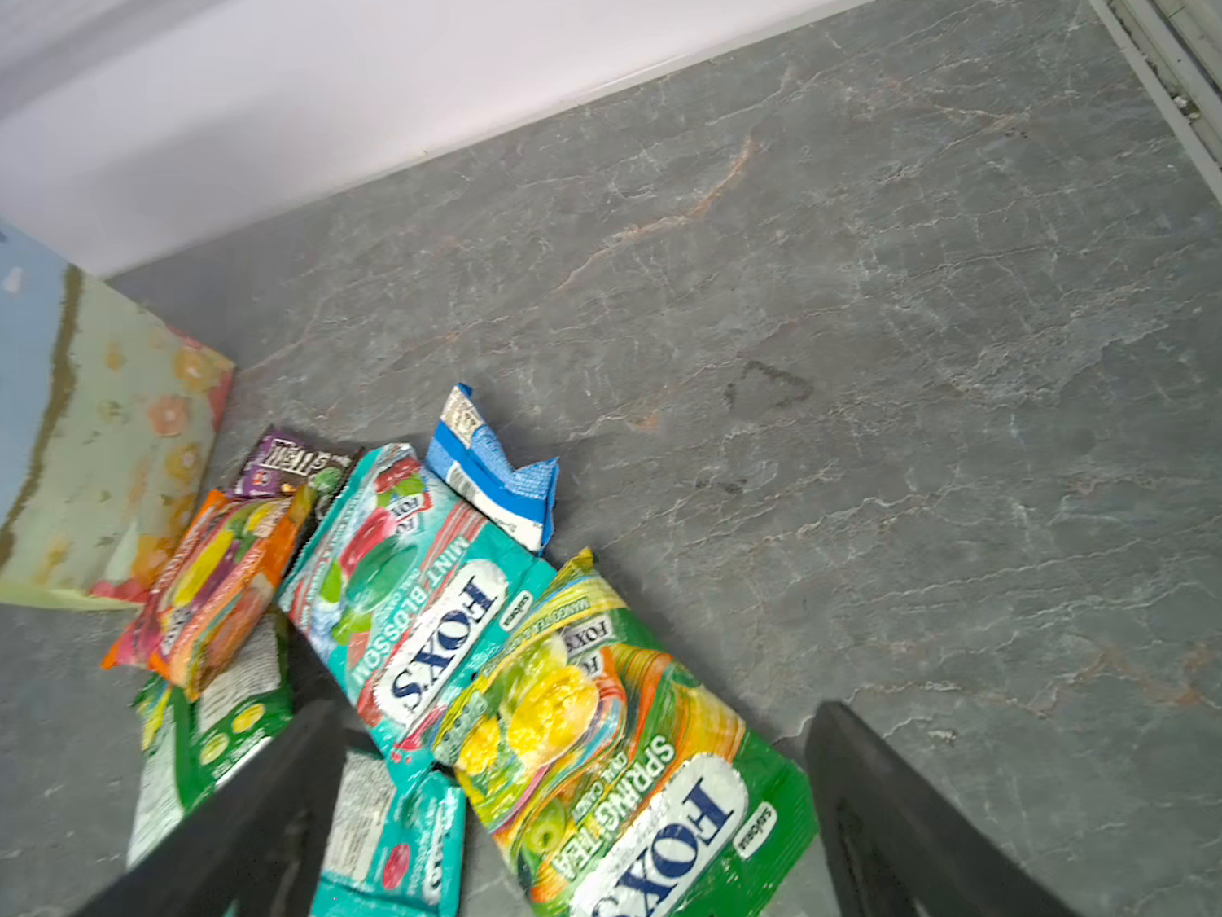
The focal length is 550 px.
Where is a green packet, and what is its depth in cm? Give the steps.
Location: (643, 810)
Edges: (518, 879), (711, 693)
Size in pixels = sqrt((711 - 518)^2 + (879 - 693)^2) = 268 px
True size: about 11.9 cm
Depth = focal length * true size / size in pixels = 550 * 11.9 / 268 = 24.4 cm
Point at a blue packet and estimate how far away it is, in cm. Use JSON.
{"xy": [513, 494], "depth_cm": 32.6}
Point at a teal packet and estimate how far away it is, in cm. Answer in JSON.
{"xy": [410, 586], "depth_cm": 32.9}
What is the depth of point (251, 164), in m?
0.56
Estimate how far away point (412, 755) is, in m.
0.30
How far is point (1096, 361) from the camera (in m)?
0.28
